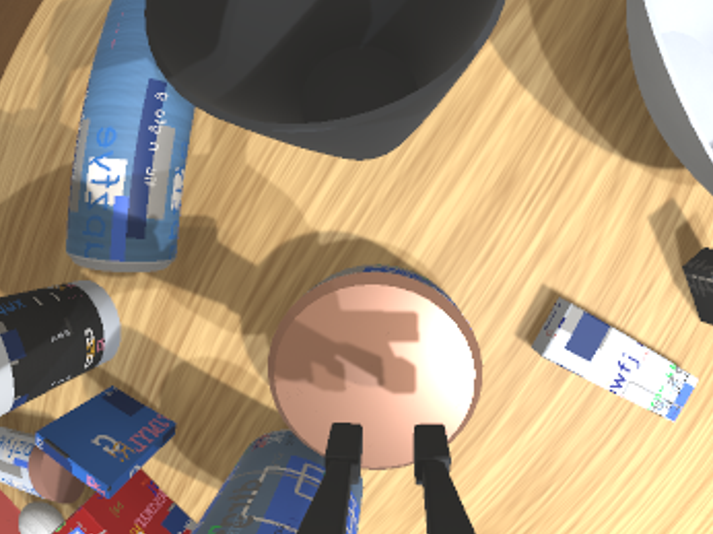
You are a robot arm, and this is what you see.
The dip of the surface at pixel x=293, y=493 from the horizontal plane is 90°.
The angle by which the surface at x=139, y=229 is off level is 54°.
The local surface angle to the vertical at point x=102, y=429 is 0°.
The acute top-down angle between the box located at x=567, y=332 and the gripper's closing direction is 27°.
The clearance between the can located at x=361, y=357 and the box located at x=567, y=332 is 3 cm.
